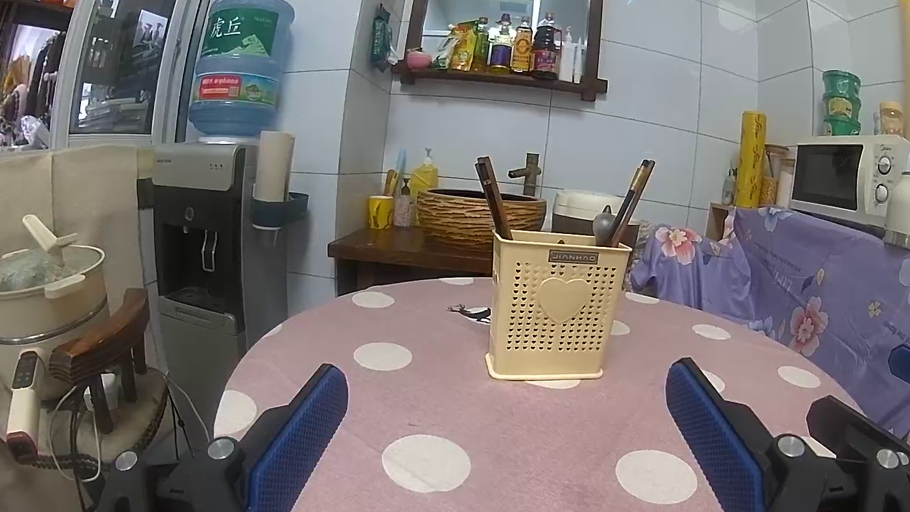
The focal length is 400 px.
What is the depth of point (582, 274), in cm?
40.4
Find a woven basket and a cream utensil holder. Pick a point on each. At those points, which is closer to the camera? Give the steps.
Woven basket: at (449, 215), depth ≈ 103.4 cm
Cream utensil holder: at (557, 285), depth ≈ 40.2 cm
Comparison: 40.2 < 103.4
Closer to the camera: cream utensil holder
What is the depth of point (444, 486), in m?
0.25
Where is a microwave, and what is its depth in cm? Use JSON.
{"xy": [846, 177], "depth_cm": 79.7}
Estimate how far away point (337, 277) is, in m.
1.08
